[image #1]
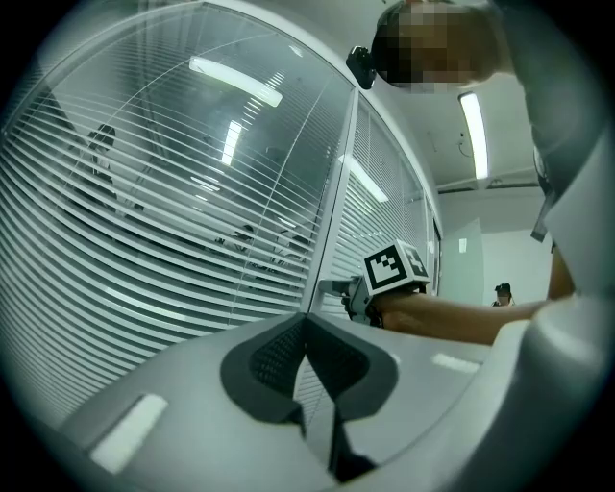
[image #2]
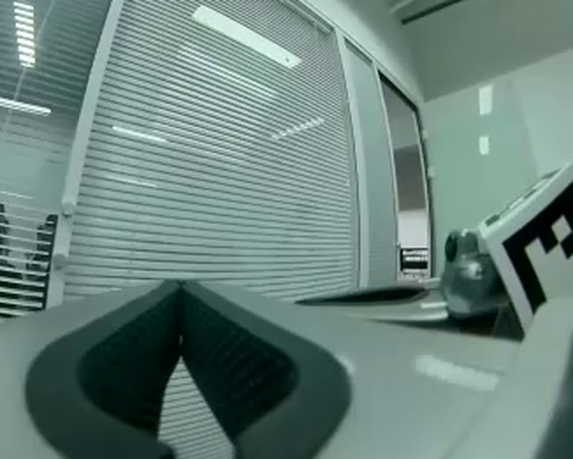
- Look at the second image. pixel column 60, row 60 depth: 351mm
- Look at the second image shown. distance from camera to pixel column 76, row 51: 374mm
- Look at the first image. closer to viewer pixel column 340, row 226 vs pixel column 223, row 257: pixel column 223, row 257
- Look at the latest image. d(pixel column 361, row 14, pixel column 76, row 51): 1759mm
